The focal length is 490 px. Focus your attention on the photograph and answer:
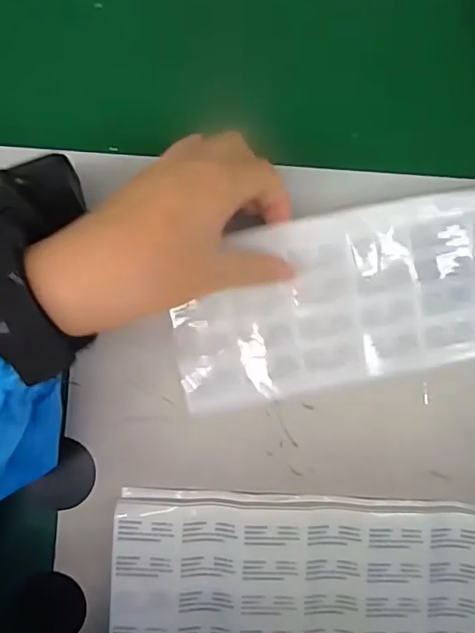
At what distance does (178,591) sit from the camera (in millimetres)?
250

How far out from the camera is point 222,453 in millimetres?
263

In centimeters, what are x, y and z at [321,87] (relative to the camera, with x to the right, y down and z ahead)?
(9.1, -24.6, 53.5)

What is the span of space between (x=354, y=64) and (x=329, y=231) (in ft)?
1.172

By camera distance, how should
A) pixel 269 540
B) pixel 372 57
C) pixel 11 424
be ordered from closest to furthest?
pixel 11 424
pixel 269 540
pixel 372 57

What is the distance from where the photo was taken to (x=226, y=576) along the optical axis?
25.1 centimetres

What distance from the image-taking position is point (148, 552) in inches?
9.83

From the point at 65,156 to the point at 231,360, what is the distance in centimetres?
12.8

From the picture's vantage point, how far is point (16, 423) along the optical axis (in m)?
0.192

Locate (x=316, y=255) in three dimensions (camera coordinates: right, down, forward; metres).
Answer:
(0.040, -0.031, 0.251)

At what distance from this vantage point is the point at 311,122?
0.546 metres

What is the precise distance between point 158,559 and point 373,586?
11.2 centimetres

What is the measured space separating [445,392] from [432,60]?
0.375m

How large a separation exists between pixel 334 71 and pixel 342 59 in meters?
0.013

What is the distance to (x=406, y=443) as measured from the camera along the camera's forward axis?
0.264 meters

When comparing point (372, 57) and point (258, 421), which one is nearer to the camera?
point (258, 421)

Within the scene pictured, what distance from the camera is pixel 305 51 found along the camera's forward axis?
0.527 metres

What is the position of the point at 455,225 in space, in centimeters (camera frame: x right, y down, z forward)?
(11.2, -4.6, 25.2)

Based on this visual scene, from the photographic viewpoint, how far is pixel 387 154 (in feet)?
1.737

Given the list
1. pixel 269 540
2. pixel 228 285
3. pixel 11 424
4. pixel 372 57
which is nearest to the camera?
pixel 11 424

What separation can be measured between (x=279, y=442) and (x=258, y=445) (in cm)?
1.1

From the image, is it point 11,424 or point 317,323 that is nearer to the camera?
point 11,424

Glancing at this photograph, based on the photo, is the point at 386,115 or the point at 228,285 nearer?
the point at 228,285
